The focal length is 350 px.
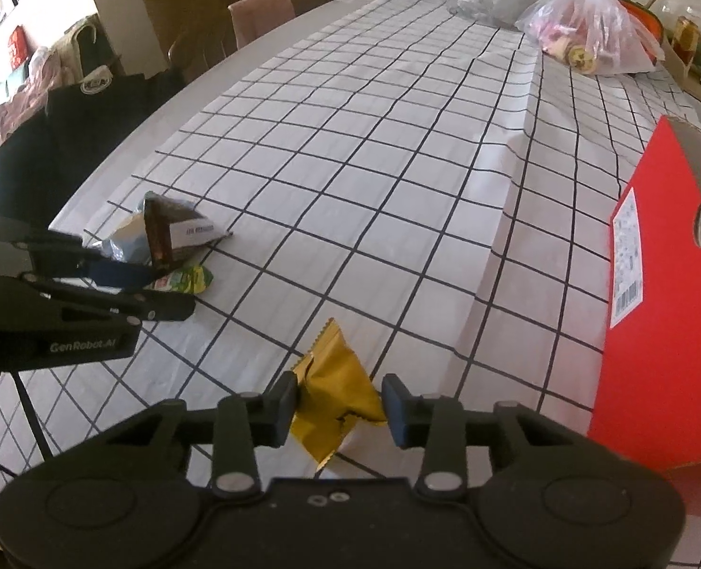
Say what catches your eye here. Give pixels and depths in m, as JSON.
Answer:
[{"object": "jelly cup", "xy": [191, 279], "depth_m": 0.212}, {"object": "crumpled yellow packet", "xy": [336, 393], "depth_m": 0.130}, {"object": "dark garment", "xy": [78, 136], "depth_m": 0.506}]

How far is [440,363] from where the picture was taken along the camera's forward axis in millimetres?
182

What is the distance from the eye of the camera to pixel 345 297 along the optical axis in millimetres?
209

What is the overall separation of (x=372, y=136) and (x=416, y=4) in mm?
537

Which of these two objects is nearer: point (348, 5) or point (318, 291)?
point (318, 291)

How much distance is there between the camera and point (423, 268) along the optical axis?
214 millimetres

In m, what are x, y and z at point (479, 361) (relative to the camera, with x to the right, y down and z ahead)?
(0.071, 0.041, 0.181)

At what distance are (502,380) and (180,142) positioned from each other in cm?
36.5

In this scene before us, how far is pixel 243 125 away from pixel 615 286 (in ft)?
1.17

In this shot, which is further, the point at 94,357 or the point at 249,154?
the point at 249,154

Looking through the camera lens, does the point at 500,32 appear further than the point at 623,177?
Yes

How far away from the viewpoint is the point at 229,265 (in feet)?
0.76

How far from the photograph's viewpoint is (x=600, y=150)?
0.27 metres

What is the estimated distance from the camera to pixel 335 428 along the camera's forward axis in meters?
0.13

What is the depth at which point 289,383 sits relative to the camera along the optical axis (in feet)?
0.40

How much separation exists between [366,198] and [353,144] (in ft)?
0.23

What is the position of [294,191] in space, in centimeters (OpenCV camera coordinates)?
(-4.2, -7.1, 26.1)

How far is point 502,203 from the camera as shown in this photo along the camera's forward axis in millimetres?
234
